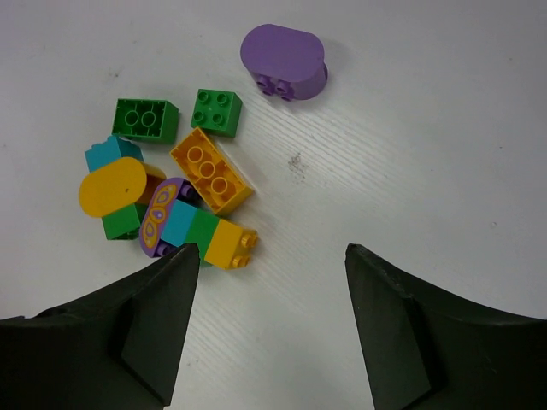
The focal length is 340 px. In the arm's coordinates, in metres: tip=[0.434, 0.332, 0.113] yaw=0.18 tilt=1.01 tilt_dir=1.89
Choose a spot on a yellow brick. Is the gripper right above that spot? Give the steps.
Yellow brick: at (228, 252)
Spot straight below the gripper: (303, 250)
Error right in the picture ≈ -0.047 m
Error up in the picture ≈ -0.001 m
Picture right, in the arm's axes = (cos(yaw), sin(yaw)) = (cos(0.18), sin(0.18)) = (0.984, 0.179)
Picture up, in the arm's axes = (-sin(yaw), cos(yaw)) = (-0.179, 0.984)
Move = error right × picture right + error up × picture up = -0.047 × (0.984, 0.179) + (-0.001) × (-0.179, 0.984) = (-0.046, -0.009) m
New position = tip + move = (0.434, 0.332) + (-0.046, -0.009) = (0.388, 0.323) m
Length of the move = √((-0.046)² + (-0.009)²) = 0.047 m
Lined up (within 0.02 m)? 0.047 ≥ 0.02, so no
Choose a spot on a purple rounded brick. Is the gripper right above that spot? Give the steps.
Purple rounded brick: at (284, 59)
Spot straight below the gripper: (303, 250)
Error right in the picture ≈ -0.005 m
Error up in the picture ≈ 0.133 m
Picture right, in the arm's axes = (cos(yaw), sin(yaw)) = (cos(0.18), sin(0.18)) = (0.984, 0.179)
Picture up, in the arm's axes = (-sin(yaw), cos(yaw)) = (-0.179, 0.984)
Move = error right × picture right + error up × picture up = -0.005 × (0.984, 0.179) + 0.133 × (-0.179, 0.984) = (-0.029, 0.130) m
New position = tip + move = (0.434, 0.332) + (-0.029, 0.130) = (0.405, 0.462) m
Length of the move = √((-0.029)² + 0.130²) = 0.133 m
Lined up (within 0.02 m)? 0.133 ≥ 0.02, so no
